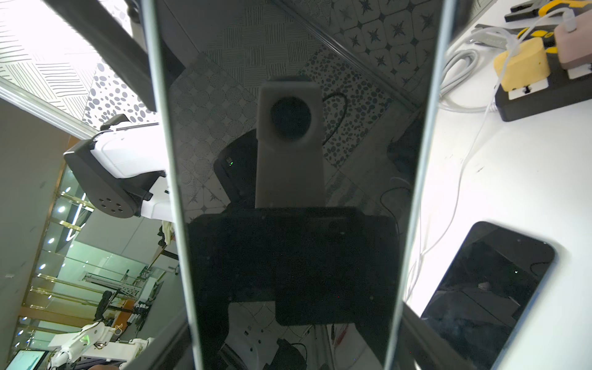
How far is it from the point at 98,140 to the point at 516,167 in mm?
549

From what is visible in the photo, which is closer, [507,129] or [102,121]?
[507,129]

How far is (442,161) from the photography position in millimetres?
353

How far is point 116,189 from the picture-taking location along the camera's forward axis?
29.6 cm

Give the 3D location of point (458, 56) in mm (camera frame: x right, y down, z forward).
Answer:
(316, -221, 393)

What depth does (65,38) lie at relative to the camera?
484mm

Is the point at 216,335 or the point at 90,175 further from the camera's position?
the point at 90,175

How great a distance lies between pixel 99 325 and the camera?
65.2 cm

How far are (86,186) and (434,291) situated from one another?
1.614ft

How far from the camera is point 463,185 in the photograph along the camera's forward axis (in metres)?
0.310

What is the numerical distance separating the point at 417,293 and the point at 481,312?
71mm

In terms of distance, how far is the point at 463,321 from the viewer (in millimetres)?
235

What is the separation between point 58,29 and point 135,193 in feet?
1.585

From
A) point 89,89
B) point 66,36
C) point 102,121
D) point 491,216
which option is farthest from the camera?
point 102,121

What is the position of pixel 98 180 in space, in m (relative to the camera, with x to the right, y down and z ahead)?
(-0.267, 0.000, 0.283)

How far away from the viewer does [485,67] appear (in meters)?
0.377

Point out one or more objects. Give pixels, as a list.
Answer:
- dark screen (297,192)

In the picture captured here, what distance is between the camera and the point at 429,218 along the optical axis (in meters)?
0.326
